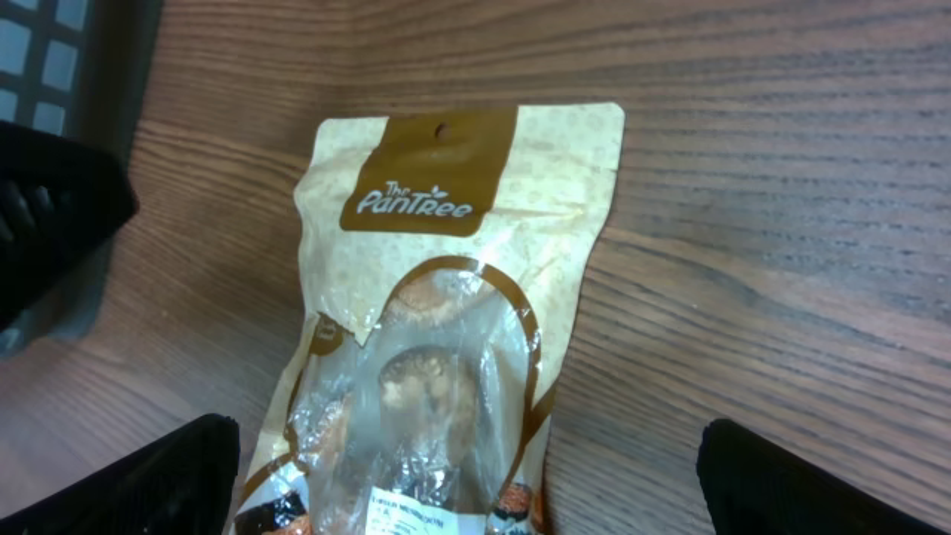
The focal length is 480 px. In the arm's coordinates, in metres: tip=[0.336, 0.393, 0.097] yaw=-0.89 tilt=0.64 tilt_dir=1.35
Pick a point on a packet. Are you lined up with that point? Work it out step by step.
Packet: pixel (453, 199)
Going straight down, the gripper lands at: (583, 370)
Offset right in the picture ≈ -0.048 m
Offset up in the picture ≈ 0.067 m
Picture right, in the arm's axes = (cos(yaw), sin(yaw)) = (cos(-0.89), sin(-0.89)) = (0.629, -0.777)
Picture up, in the arm's axes = (-sin(yaw), cos(yaw)) = (0.777, 0.629)
Move = offset right × picture right + offset up × picture up = -0.048 × (0.629, -0.777) + 0.067 × (0.777, 0.629) = (0.022, 0.079) m
Target = tip + move = (0.336, 0.393) + (0.022, 0.079) = (0.358, 0.472) m
Length of the move = √(0.022² + 0.079²) = 0.082 m
Lined up (within 0.02 m)? 0.082 ≥ 0.02, so no
